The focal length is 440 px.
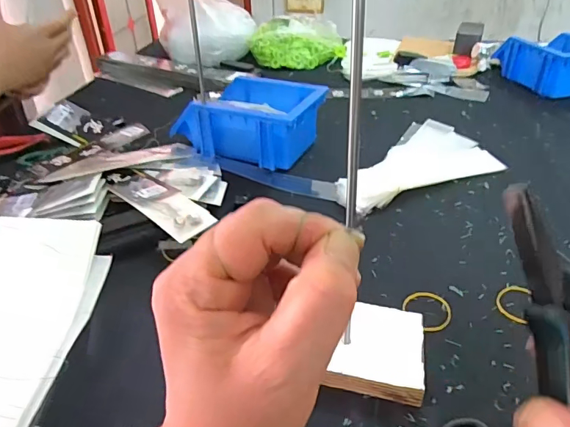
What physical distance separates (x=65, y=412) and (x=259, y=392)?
231 mm

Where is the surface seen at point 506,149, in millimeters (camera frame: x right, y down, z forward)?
(309, -90, 603)

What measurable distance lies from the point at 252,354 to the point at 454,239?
359mm

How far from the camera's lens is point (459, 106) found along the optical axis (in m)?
0.74

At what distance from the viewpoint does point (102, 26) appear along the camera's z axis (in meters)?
2.12

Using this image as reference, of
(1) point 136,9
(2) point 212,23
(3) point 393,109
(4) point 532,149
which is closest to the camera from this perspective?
(4) point 532,149

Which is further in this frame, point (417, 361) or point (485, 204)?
point (485, 204)

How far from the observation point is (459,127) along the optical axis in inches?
26.46

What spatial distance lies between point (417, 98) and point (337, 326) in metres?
0.72

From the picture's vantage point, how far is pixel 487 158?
56.8 centimetres

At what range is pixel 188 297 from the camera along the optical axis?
142 millimetres

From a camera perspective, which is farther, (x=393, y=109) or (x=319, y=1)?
(x=319, y=1)

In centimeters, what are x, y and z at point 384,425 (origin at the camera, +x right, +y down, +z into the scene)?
(6.6, 14.0, 28.8)

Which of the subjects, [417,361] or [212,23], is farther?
[212,23]

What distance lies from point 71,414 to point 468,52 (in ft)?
3.12

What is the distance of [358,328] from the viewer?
333 millimetres

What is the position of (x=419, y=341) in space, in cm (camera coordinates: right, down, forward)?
(10.0, 9.5, 32.2)

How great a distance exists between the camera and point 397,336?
32.7cm

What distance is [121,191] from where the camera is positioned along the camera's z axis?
47.3cm

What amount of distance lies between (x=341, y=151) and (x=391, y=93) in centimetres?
26.5

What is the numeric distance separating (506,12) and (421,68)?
124.0 cm

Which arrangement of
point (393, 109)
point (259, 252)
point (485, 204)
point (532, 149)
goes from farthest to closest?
point (393, 109)
point (532, 149)
point (485, 204)
point (259, 252)

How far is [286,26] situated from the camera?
3.212 feet
